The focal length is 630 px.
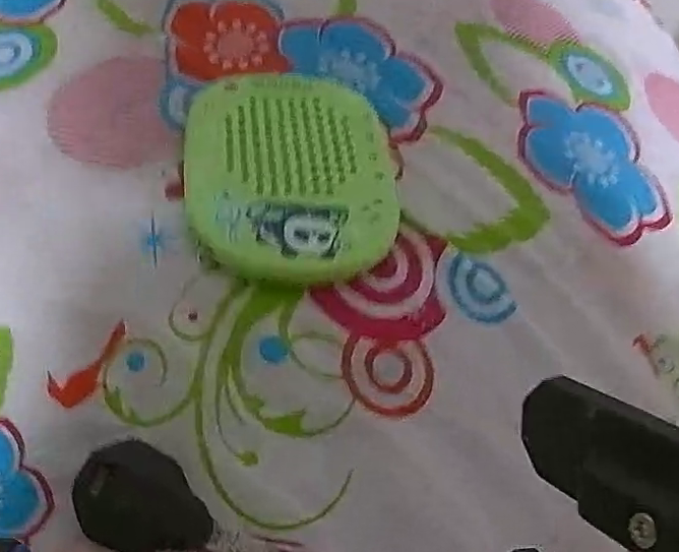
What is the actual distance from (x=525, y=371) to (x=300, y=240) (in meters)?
0.087

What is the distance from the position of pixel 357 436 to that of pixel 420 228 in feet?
0.267

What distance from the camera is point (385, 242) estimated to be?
0.208 metres

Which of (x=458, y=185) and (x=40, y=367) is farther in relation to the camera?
(x=458, y=185)

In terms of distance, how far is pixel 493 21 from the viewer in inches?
12.03

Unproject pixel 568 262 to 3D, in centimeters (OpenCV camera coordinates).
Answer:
(8.9, -0.7, 23.2)

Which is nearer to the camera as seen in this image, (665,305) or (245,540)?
(245,540)

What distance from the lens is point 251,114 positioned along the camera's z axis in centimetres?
22.5

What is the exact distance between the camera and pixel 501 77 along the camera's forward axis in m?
0.281

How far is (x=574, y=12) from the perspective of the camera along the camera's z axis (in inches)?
13.22

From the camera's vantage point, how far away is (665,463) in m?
0.078

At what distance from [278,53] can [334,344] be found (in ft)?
0.445

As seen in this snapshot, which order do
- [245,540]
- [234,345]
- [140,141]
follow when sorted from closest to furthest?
[245,540] → [234,345] → [140,141]

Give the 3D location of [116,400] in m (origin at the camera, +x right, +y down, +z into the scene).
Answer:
(-0.065, 0.035, 0.170)

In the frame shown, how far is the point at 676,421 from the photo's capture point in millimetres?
209

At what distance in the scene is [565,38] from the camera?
316mm

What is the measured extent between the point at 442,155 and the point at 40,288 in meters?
0.158

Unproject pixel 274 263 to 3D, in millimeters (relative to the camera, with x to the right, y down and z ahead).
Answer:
(-20, -4, 195)

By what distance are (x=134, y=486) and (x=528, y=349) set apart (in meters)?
0.136

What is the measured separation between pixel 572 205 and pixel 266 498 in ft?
0.561

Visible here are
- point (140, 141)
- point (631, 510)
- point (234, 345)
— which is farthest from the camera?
point (140, 141)

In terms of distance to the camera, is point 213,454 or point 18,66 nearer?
point 213,454

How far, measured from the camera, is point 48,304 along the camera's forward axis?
0.591 feet
